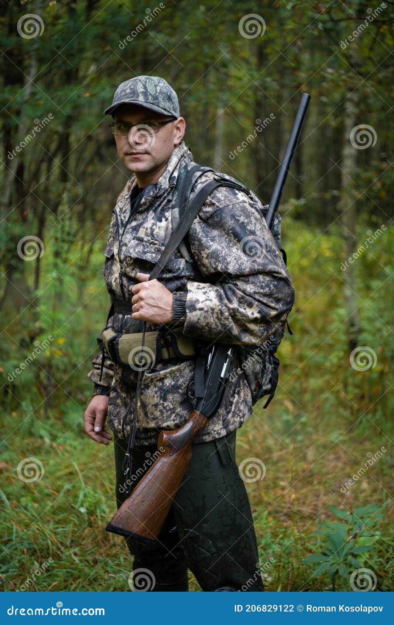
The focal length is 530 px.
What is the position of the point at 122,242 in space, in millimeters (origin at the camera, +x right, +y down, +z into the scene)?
(-321, -301, 2281)

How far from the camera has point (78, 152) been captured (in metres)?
6.07

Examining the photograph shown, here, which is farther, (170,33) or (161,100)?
(170,33)

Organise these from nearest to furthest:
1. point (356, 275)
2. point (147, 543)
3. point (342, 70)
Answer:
point (147, 543) < point (342, 70) < point (356, 275)

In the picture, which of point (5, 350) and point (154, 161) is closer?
point (154, 161)

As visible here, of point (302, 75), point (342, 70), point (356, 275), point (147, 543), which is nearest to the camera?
point (147, 543)

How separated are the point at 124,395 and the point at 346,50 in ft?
15.3

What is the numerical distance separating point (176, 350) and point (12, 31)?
4.26 m

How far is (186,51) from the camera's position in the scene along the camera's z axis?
19.4ft

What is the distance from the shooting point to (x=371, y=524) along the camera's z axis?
320 centimetres

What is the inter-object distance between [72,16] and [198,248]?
376cm

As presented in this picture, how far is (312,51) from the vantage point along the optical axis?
8414 millimetres

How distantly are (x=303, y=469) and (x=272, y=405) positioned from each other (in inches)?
46.7

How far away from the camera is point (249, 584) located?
2.21 metres

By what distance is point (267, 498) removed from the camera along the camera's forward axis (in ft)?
12.9

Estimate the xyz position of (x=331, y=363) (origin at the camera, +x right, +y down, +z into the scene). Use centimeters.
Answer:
(151, 58, 595)

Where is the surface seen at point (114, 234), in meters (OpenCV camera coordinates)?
(-0.39, -0.37, 2.49)

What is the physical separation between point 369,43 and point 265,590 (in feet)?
18.8

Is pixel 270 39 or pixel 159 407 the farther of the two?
pixel 270 39

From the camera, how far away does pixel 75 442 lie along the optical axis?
4453 millimetres

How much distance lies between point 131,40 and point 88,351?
3106 millimetres

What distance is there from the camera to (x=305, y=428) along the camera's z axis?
501 centimetres

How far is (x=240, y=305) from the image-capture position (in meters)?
2.02
